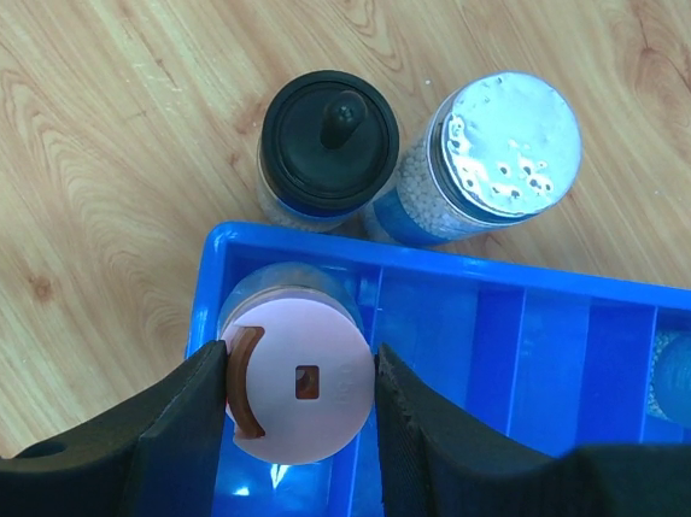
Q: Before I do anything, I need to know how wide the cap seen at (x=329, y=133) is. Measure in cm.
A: About 6.1 cm across.
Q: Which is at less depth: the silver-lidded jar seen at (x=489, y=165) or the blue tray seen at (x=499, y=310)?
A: The silver-lidded jar is closest.
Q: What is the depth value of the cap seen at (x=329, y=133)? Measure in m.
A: 0.205 m or so.
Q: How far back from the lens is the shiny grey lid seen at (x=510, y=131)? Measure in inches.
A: Its depth is about 7.7 in.
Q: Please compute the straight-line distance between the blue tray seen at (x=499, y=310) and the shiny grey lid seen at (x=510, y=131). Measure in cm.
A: Roughly 14.8 cm.
